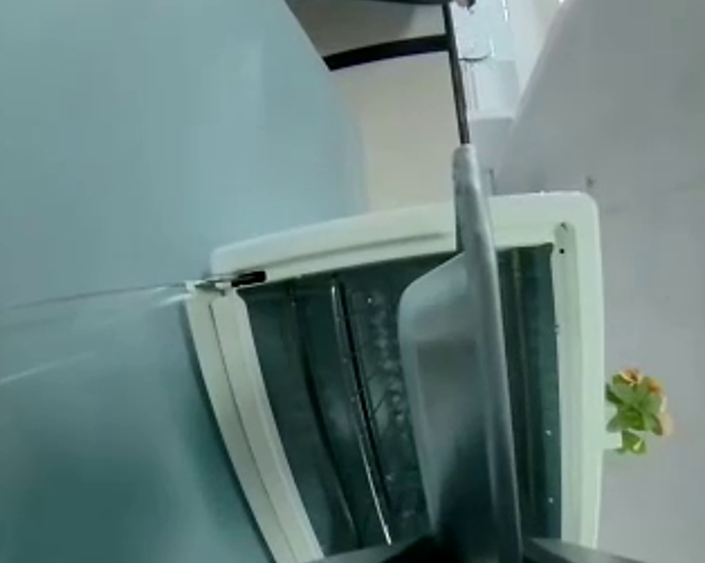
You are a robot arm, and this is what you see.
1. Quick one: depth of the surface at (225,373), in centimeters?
About 22.5cm
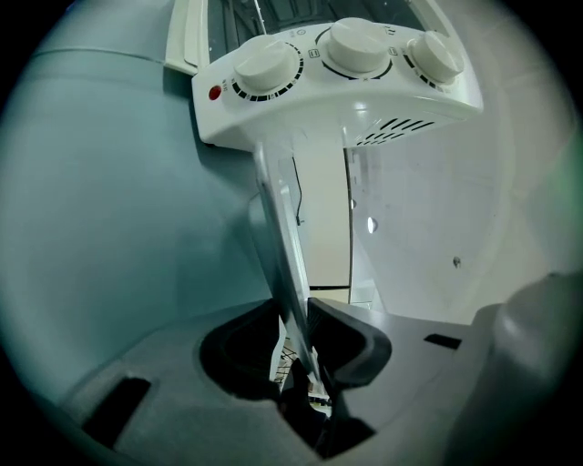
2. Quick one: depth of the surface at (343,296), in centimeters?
About 95.4cm
